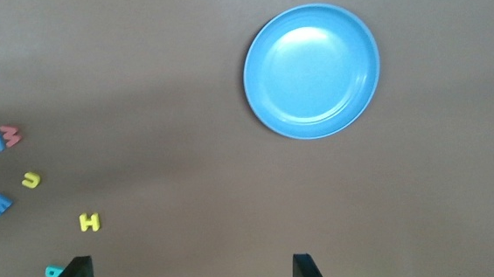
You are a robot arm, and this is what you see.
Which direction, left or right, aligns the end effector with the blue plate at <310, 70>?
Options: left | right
right
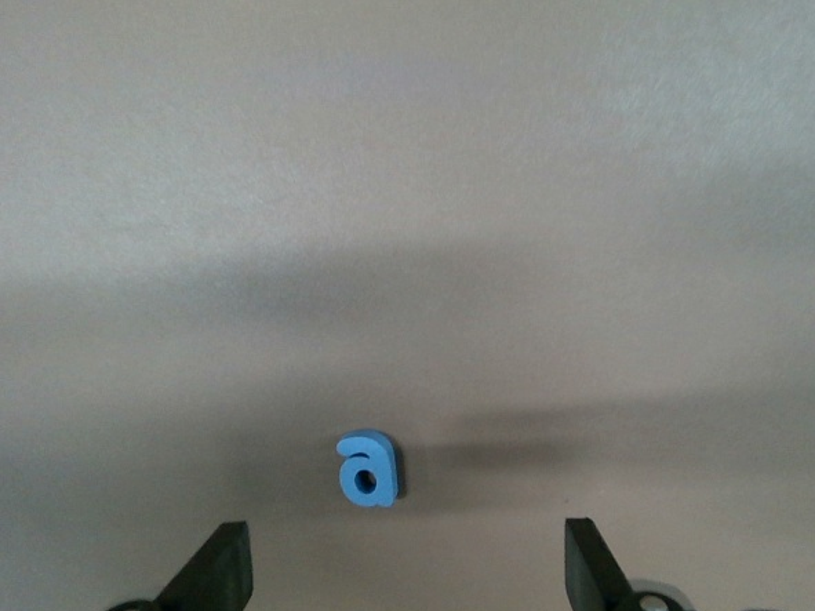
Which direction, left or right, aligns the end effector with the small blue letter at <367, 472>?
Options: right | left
left
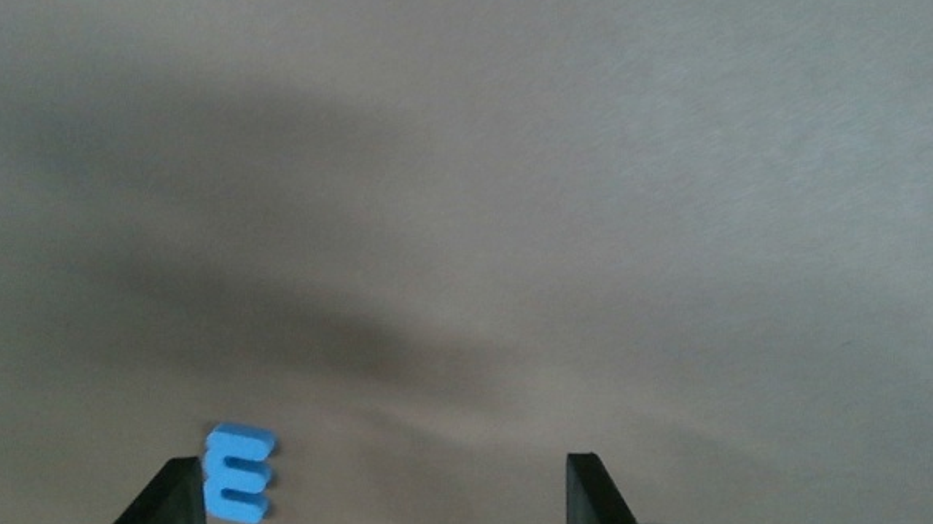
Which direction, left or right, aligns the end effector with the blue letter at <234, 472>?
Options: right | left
left
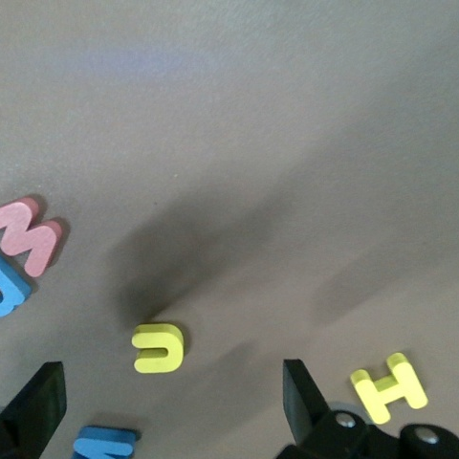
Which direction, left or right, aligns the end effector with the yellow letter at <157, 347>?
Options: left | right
left
